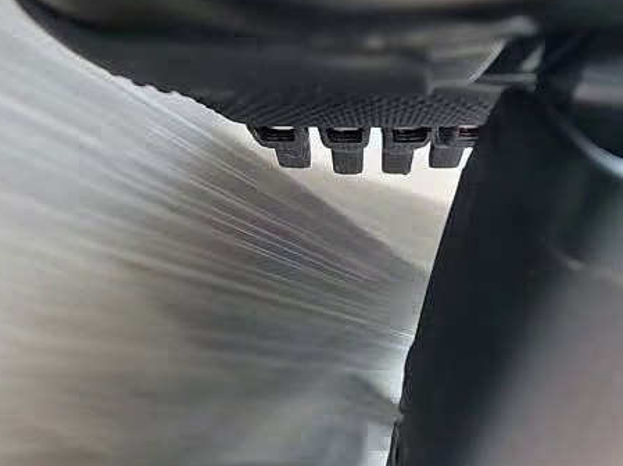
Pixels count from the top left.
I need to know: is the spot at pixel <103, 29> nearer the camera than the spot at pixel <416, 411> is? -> yes
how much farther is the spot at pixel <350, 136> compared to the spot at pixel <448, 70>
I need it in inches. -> 2.3 inches
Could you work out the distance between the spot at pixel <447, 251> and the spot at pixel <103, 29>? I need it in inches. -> 2.1 inches
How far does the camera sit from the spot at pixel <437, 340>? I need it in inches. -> 2.5 inches
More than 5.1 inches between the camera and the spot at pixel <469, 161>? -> no
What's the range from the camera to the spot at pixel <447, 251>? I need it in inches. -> 2.5 inches
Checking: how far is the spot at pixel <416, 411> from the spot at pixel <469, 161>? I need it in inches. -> 1.6 inches
